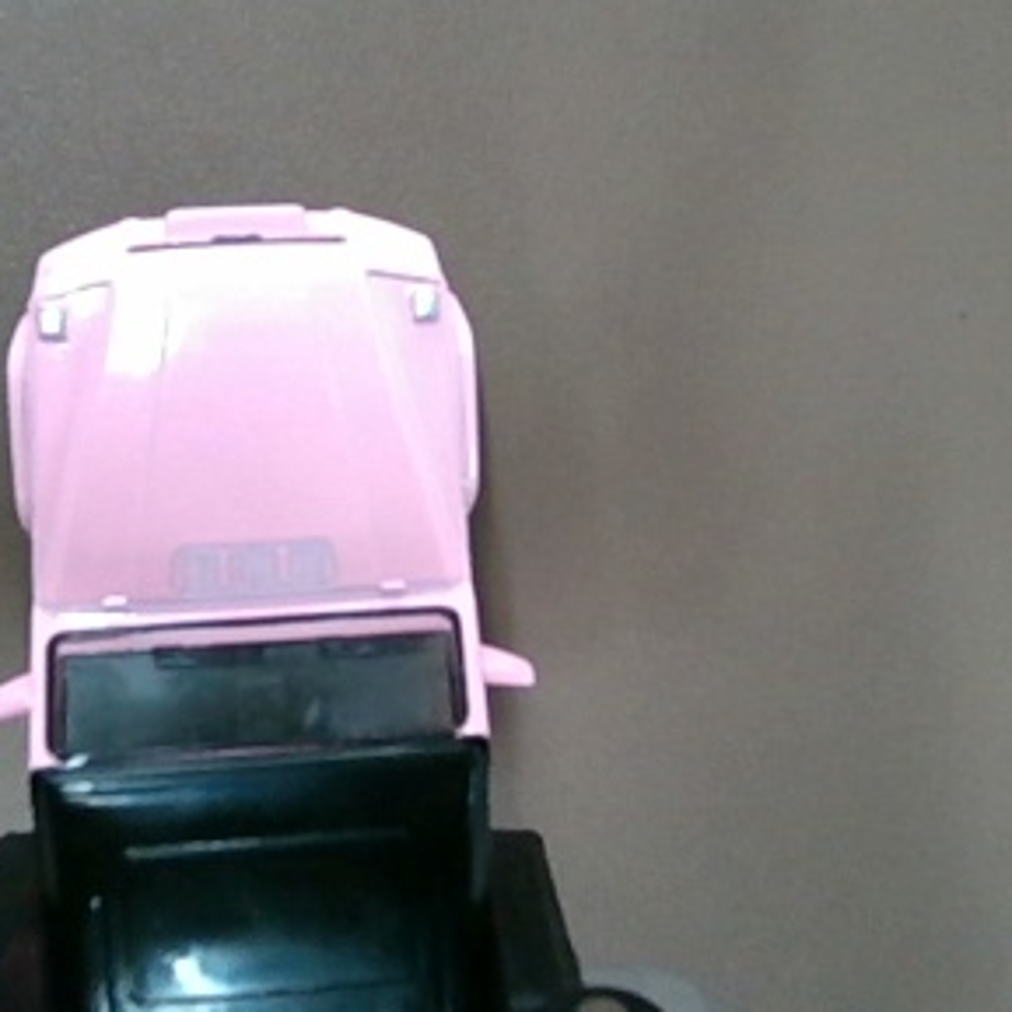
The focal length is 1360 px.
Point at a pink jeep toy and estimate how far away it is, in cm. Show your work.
Position in the image: (243, 376)
Edges: (224, 206), (259, 748)
Size in the image = √((259 − 224)² + (748 − 206)²) = 543 px
Real size ≈ 5.8 cm
Distance = focal length × real size ÷ size in the image = 1360 × 5.8 ÷ 543 = 14.5 cm
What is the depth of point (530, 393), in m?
0.18
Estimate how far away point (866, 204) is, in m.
0.18
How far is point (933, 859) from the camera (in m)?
0.19
